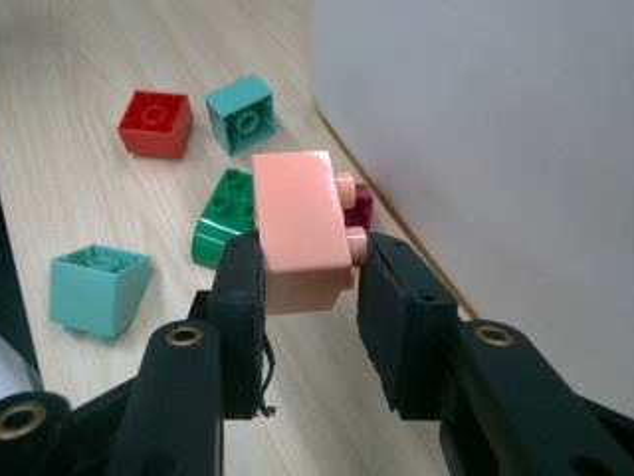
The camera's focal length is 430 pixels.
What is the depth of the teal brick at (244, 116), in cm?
24.0
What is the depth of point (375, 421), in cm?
17.4
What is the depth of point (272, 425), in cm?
17.5
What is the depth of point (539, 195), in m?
0.12
